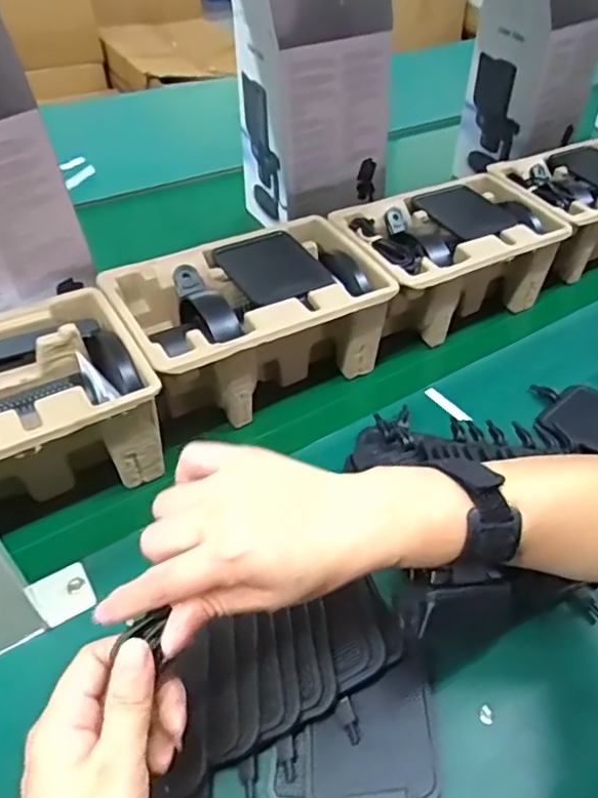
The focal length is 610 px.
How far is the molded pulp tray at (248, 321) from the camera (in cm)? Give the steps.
Opposite edges: (144, 356), (399, 287)
Actual size ~ 24.8 cm
Apparent size = sqrt((399 - 144)**2 + (356 - 287)**2) = 264 px
Depth = focal length * actual size / apparent size = 610 * 24.8 / 264 = 57.3 cm
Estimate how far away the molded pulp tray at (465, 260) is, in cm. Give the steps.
Opposite edges: (389, 307), (571, 233)
Actual size ~ 21.9 cm
Apparent size = sqrt((571 - 389)**2 + (307 - 233)**2) = 196 px
Depth = focal length * actual size / apparent size = 610 * 21.9 / 196 = 68.2 cm
